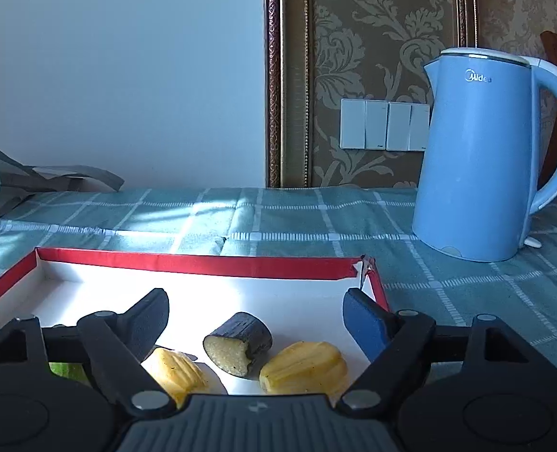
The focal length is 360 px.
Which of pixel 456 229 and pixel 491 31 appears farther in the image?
pixel 491 31

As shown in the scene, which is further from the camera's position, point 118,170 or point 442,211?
point 118,170

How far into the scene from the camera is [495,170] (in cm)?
33.7

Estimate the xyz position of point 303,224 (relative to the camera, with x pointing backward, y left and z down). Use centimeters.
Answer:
(-45.6, -3.1, -0.2)

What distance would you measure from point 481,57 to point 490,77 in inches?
0.88

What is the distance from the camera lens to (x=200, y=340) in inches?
9.82

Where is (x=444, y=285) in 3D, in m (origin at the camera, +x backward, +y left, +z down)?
(-0.324, -0.163, 0.059)

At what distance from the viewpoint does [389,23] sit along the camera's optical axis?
1.800 feet

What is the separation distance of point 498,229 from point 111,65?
70.9 centimetres

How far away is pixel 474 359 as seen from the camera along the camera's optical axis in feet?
0.229

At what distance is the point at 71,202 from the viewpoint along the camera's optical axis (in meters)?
0.512

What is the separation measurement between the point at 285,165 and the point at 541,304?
1.540 ft

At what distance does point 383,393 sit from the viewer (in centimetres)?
6.1

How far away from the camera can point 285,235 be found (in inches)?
16.58

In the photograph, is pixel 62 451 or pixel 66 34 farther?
pixel 66 34

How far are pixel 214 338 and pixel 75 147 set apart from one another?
644mm

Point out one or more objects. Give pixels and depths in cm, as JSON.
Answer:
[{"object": "dark chunk", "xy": [238, 342], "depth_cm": 20.9}, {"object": "blue kettle", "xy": [486, 156], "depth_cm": 33.7}, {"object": "red tray", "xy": [183, 262], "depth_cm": 30.1}]

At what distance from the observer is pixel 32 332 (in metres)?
0.073
